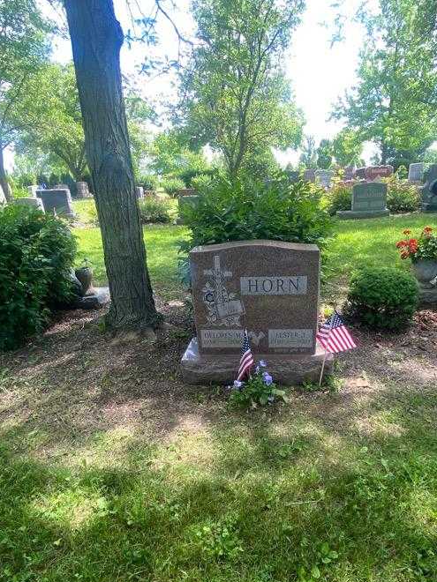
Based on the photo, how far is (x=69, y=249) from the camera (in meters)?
5.14

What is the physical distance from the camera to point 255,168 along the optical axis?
19.2 m

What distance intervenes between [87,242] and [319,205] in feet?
27.4

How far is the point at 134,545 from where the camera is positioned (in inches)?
75.7

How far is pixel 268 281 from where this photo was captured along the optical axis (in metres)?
3.31

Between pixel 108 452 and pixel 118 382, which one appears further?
pixel 118 382

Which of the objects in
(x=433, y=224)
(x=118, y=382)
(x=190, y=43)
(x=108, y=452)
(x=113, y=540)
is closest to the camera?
(x=113, y=540)

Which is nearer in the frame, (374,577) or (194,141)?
(374,577)

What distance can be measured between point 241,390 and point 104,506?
53.0 inches

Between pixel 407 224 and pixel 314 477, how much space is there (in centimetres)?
1066

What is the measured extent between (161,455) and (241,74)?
16486 millimetres

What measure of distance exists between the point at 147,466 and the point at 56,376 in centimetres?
172

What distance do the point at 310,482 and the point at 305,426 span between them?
0.58m

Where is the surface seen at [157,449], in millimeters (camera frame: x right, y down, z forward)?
(-425, 1136, 2651)

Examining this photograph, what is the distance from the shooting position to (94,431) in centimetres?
292

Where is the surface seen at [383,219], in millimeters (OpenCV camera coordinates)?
(5670, -2415, 12656)

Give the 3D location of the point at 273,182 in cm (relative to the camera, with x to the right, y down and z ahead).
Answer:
(66, -125, 451)

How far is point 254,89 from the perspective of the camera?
16.6m

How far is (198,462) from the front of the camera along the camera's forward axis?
2.48m

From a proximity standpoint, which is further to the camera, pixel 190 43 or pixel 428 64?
pixel 428 64

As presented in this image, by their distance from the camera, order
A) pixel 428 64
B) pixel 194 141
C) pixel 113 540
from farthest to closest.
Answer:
pixel 194 141 > pixel 428 64 > pixel 113 540

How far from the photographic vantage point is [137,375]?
3.67 meters

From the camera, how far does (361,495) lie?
6.73 feet
